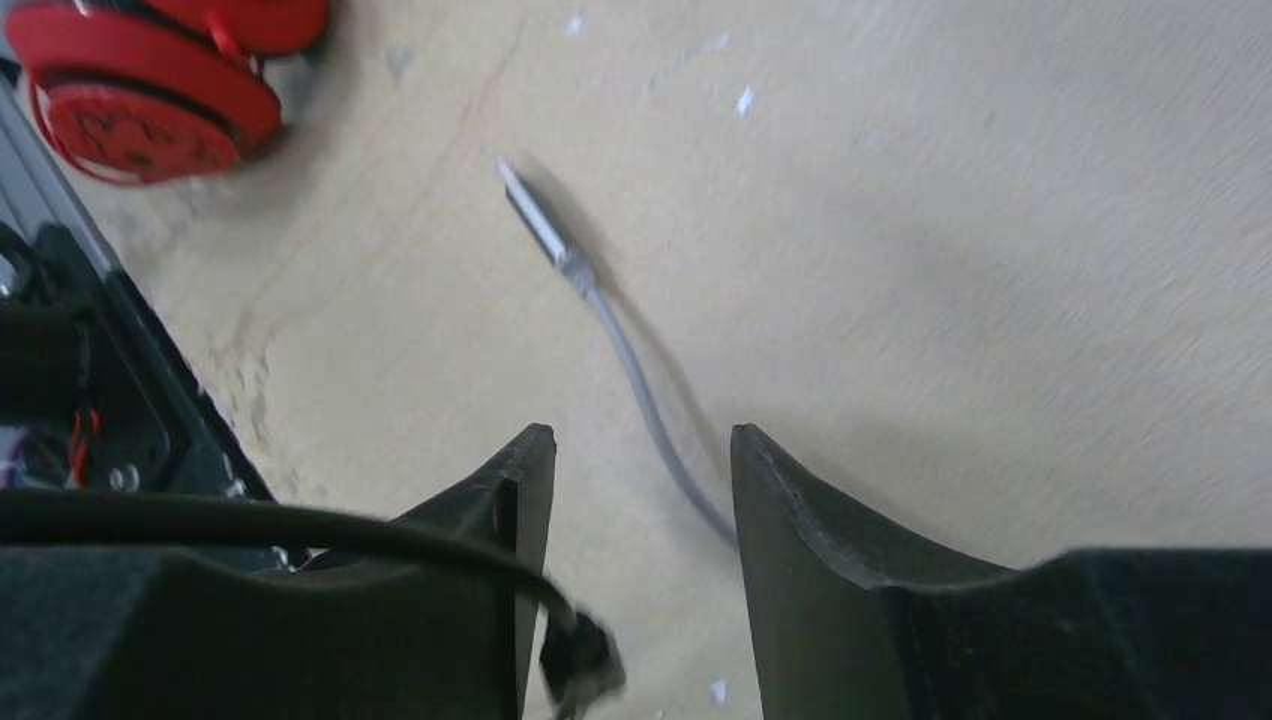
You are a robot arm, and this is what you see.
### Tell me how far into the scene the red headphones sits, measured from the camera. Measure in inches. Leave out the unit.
9

